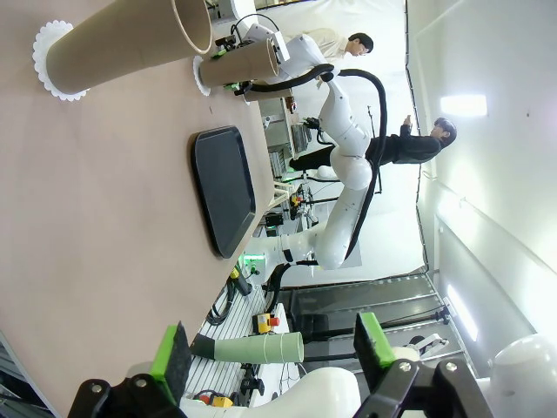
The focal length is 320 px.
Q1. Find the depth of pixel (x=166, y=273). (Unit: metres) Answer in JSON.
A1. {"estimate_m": 0.427}

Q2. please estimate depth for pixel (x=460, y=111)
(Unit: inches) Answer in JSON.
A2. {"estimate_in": 93.7}

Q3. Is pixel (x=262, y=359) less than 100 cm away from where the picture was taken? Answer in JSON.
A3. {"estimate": true}

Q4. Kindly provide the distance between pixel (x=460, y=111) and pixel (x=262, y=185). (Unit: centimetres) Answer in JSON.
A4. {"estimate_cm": 225.8}

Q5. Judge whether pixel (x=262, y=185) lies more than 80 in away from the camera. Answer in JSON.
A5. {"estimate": false}

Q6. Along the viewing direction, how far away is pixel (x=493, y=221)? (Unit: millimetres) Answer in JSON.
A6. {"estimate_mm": 2190}

